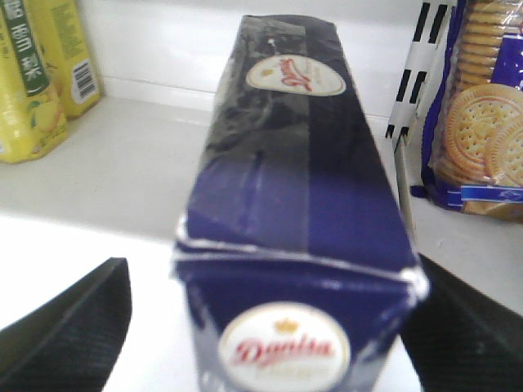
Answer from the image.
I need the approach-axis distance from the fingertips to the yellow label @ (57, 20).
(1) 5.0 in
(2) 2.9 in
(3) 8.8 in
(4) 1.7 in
3
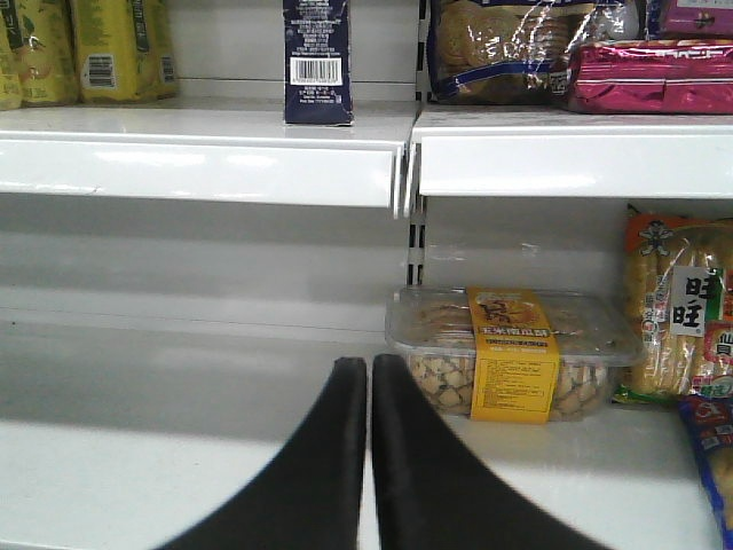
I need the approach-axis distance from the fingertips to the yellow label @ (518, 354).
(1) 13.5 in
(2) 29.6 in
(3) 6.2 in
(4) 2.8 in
1
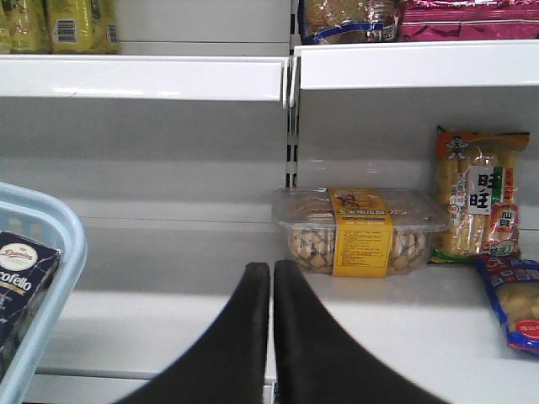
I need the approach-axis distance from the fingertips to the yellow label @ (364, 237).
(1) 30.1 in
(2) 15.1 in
2
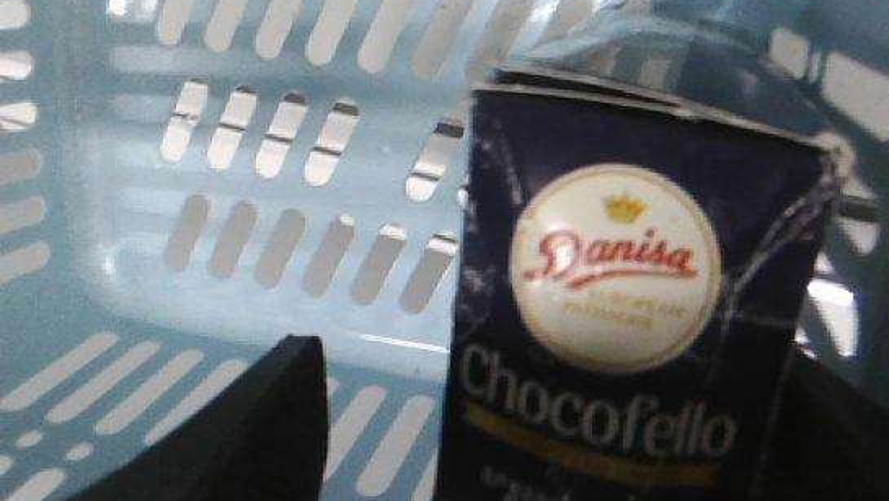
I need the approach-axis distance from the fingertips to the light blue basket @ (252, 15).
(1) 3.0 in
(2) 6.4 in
2
